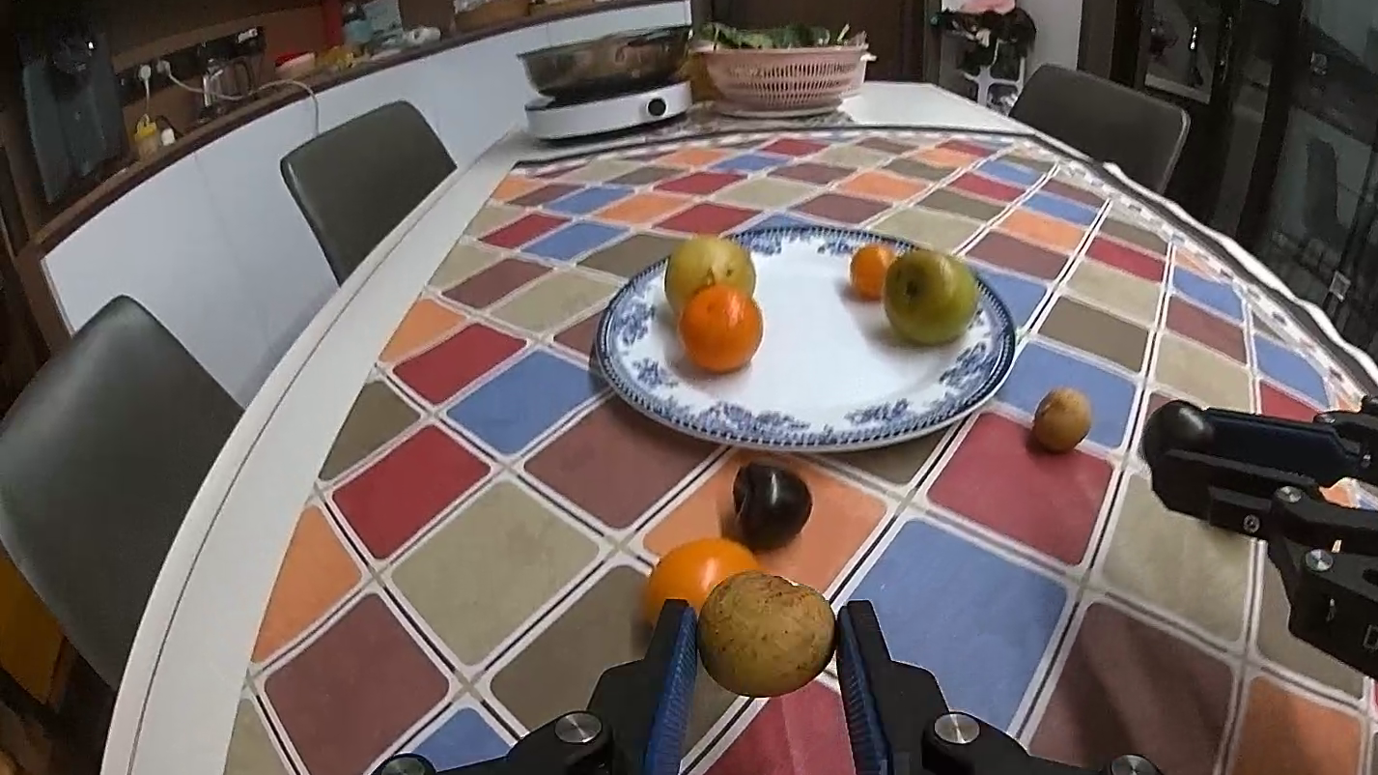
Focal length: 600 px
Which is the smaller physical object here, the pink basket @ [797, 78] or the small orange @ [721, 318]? the small orange
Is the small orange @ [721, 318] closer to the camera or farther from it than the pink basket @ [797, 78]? closer
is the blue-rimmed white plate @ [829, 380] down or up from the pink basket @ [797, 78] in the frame down
